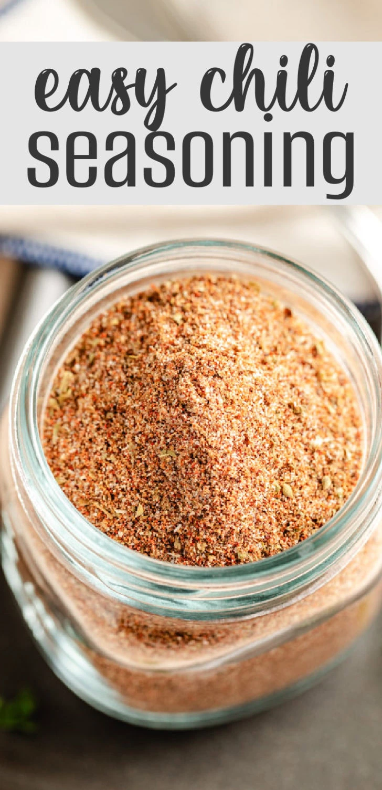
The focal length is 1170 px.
- Confirm or deny: the ground spice at (203,425) is wider than 12 centimeters. True or false?
= false
- What's the range from the camera to the ground spice at (203,425) in centimetres? Number only.
= 21.5
